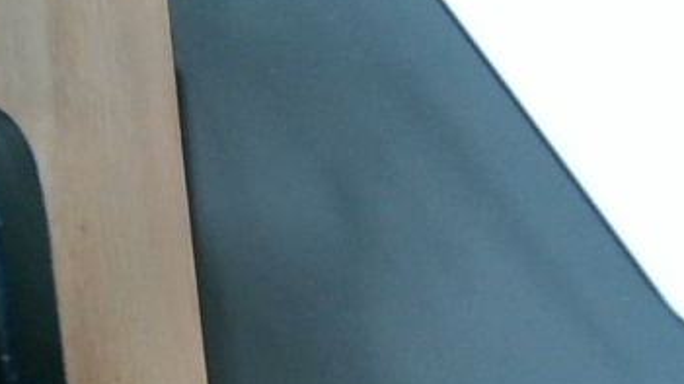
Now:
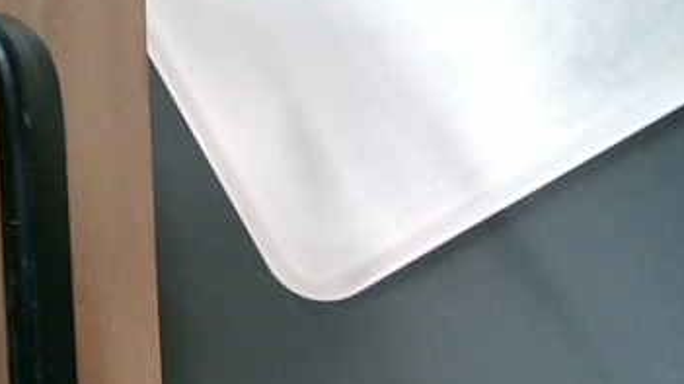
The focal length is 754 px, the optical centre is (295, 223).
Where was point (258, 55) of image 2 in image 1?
[627, 41]
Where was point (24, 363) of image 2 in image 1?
moved
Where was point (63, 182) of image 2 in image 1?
moved
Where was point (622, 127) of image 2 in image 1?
out of view
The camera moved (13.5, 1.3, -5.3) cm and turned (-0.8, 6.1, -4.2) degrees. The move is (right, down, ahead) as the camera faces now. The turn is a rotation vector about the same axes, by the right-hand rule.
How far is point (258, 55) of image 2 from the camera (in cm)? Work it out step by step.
Match in image 1: (627, 41)
Lens distortion: small
With the camera's turn undone = (627, 41) rotated by (0.8, -6.1, 4.2) degrees = (548, 58)
Shift in x = 548 - 258 = 290 px
Pixels from centre = 548 - 295 = 253 px
Depth = (focal length × move right - pixels from centre × move ahead) / shift = (754 × 13.5 - 253 × (-5.3)) / 290 = (10179 - (-1340.9)) / 290 = 11519.9 / 290 = 39.7 cm
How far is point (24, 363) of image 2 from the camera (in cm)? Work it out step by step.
Match in image 1: it moved, so can't triangulate
Estimated depth ≈ 12.9 cm
